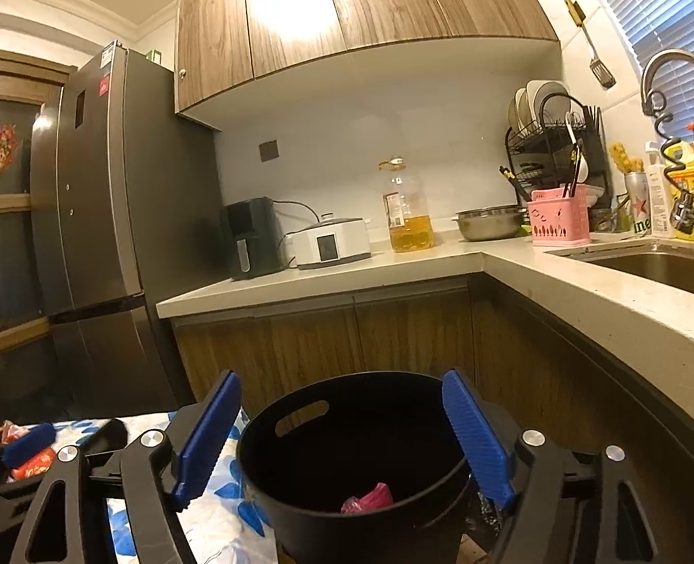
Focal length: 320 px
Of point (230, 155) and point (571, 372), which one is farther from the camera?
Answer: Point (230, 155)
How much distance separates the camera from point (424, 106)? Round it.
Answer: Approx. 120 cm
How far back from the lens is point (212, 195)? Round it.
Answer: Approx. 132 cm
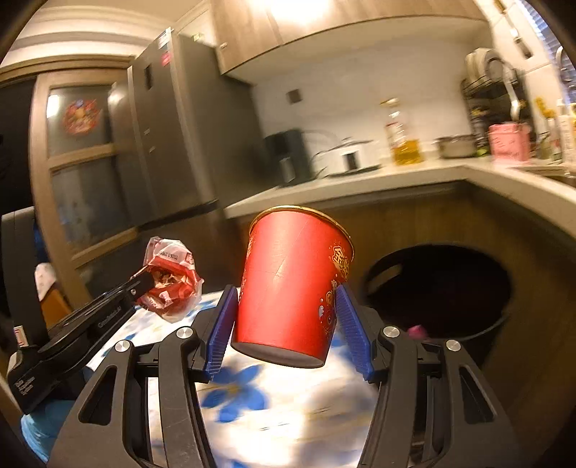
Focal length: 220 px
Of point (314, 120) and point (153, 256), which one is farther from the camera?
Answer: Point (314, 120)
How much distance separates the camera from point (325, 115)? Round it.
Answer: Approx. 118 cm
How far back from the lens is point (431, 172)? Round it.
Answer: Approx. 60 cm
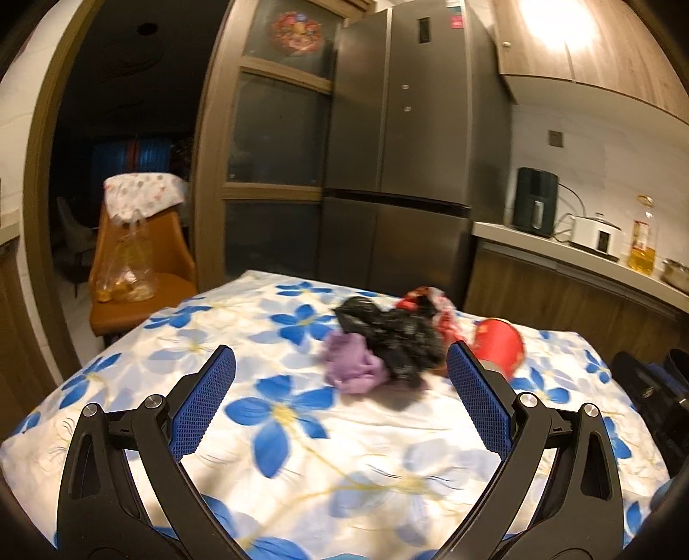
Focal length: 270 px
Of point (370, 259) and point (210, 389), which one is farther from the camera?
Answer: Point (370, 259)
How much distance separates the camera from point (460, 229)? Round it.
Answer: Approx. 79 cm
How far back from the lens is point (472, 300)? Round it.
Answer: Approx. 91 cm
